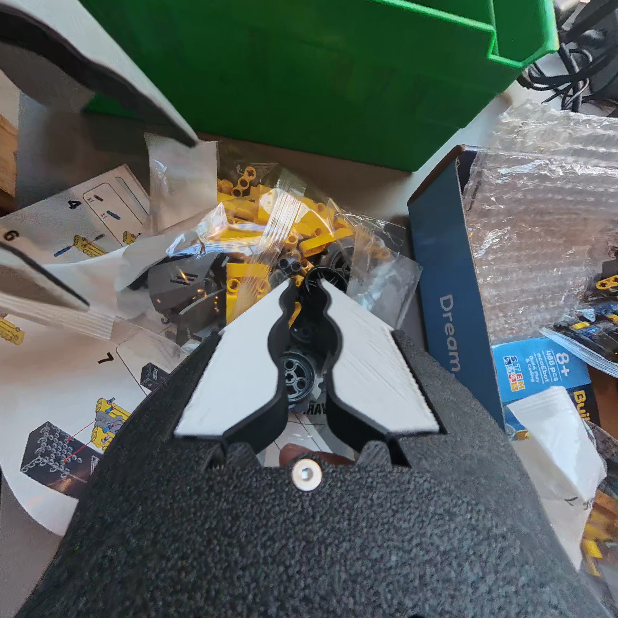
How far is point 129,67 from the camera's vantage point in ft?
0.339

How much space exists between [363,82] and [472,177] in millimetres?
85

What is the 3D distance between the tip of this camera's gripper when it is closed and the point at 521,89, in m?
0.337

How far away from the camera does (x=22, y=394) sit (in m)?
0.136

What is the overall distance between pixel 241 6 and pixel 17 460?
23.8 centimetres

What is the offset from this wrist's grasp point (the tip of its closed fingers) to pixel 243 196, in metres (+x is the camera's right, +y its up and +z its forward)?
(-0.039, 0.054, 0.004)

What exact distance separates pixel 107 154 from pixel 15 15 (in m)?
0.108

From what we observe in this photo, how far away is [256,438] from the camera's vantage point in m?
0.069

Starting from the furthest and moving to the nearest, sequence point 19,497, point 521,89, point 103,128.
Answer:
1. point 521,89
2. point 103,128
3. point 19,497

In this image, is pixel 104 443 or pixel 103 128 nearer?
pixel 104 443

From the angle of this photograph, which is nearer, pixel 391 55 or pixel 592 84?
pixel 391 55

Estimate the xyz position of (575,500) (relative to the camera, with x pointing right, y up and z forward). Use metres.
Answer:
(0.099, -0.071, 0.096)

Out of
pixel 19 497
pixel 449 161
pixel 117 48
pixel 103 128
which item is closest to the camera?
pixel 117 48

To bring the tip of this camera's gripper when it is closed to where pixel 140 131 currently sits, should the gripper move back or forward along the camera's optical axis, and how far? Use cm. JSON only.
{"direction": "forward", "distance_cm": 3.6}

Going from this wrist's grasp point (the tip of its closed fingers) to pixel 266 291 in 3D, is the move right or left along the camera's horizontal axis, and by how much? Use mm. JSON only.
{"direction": "left", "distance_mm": 23}

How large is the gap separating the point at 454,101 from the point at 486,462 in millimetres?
194

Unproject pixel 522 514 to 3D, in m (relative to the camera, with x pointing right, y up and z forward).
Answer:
(0.041, -0.039, 0.050)

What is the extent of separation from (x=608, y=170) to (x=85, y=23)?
11.11 inches

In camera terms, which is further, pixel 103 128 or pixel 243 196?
pixel 103 128

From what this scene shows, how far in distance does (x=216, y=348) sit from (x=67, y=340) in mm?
123

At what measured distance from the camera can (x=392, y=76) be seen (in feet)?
0.474

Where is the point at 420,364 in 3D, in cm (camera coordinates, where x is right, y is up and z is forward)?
(3.6, -1.8, 8.3)

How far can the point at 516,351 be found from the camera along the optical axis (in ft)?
0.635

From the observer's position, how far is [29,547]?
133mm

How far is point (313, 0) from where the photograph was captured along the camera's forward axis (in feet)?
0.373

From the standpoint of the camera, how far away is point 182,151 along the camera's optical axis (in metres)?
0.147

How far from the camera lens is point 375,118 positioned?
0.568 feet
